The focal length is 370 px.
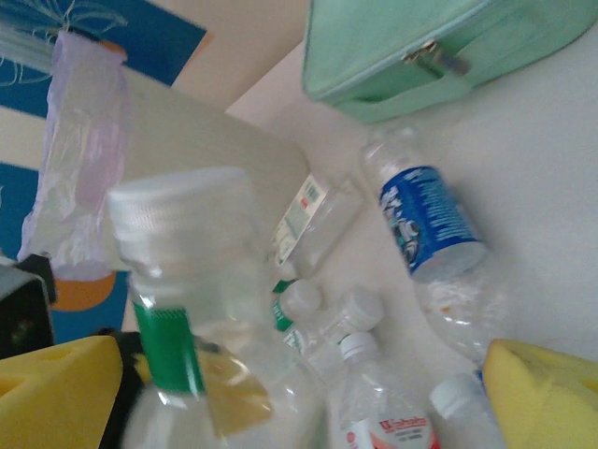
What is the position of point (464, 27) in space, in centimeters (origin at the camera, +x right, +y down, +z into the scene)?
(11.5, -13.5, 24.9)

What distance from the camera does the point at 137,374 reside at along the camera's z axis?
0.162m

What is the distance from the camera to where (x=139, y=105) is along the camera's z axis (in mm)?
337

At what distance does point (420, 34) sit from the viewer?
0.268m

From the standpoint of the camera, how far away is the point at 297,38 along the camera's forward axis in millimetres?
660

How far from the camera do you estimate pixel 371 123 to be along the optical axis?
427 mm

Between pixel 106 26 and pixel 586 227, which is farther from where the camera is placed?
pixel 106 26

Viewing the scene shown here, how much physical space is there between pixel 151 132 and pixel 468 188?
288 millimetres

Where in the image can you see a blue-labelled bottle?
(430,220)

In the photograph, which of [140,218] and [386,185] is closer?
[140,218]

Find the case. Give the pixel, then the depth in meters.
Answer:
(411,47), 0.276 meters

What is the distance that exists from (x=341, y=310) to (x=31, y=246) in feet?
0.971

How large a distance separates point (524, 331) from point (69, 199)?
1.253 feet

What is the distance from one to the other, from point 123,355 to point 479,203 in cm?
27.4

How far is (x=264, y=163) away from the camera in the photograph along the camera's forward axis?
43.2 cm

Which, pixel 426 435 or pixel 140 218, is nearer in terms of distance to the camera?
pixel 140 218

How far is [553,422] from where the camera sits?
2.76 inches

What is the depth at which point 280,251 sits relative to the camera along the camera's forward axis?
0.432 m

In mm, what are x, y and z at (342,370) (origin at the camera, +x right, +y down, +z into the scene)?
(48, 155, 387)
